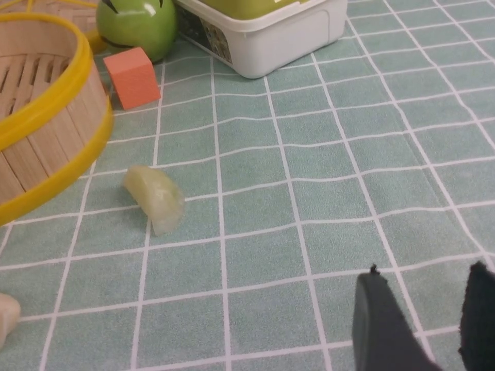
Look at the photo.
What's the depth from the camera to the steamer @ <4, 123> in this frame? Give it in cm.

29.7 cm

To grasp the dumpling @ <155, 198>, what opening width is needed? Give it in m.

0.028 m

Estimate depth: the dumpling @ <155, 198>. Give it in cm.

30.2 cm

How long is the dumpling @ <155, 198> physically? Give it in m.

0.050 m

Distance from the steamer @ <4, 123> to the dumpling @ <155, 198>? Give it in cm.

10.6 cm

